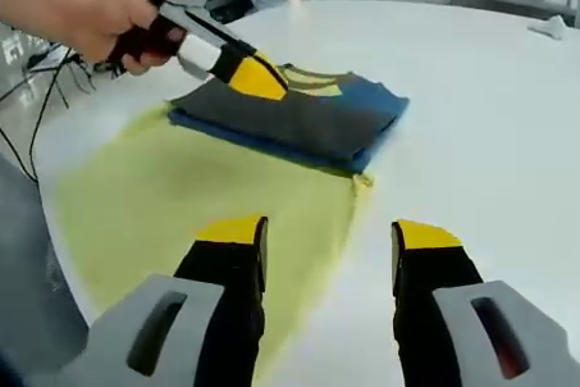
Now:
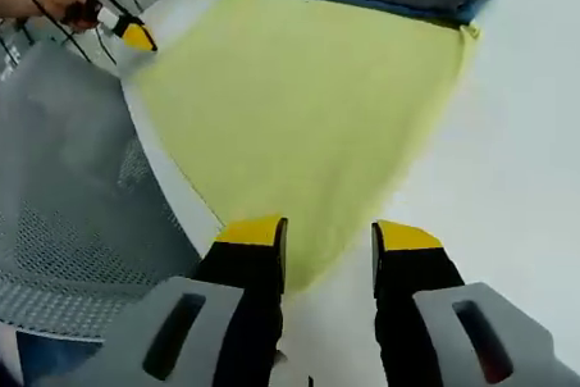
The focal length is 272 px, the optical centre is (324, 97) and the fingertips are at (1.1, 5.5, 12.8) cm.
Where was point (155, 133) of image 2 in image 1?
[71, 256]
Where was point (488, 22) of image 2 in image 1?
[385, 163]
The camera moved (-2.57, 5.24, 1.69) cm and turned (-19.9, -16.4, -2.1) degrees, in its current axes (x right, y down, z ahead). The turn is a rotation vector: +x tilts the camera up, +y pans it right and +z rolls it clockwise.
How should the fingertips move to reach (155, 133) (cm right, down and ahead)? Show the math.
Same point in image 1: (71, 256)
Lens distortion: too large to triangulate
Depth by eye ≈ 22.5 cm
Right of the camera ≈ -16.4 cm
Down from the camera ≈ 3.5 cm
From the fingertips = (right, down, depth) − fingertips = (-16.4, 3.5, 22.5) − (1.1, 5.5, 12.8) = (-17.5, -2.0, 9.7) cm
Between the fingers? no
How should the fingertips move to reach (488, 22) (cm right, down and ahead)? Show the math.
Same point in image 1: (385, 163)
Lens distortion: too large to triangulate
Depth by eye ≈ 21.9 cm
Right of the camera ≈ 15.6 cm
Down from the camera ≈ -7.2 cm
From the fingertips = (right, down, depth) − fingertips = (15.6, -7.2, 21.9) − (1.1, 5.5, 12.8) = (14.5, -12.7, 9.1) cm
Between the fingers? no
